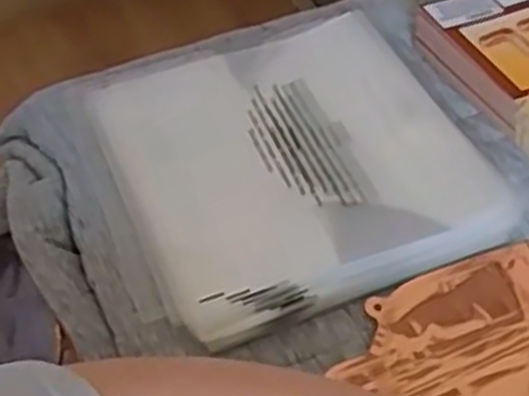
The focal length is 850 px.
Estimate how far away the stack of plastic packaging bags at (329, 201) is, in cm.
55.7
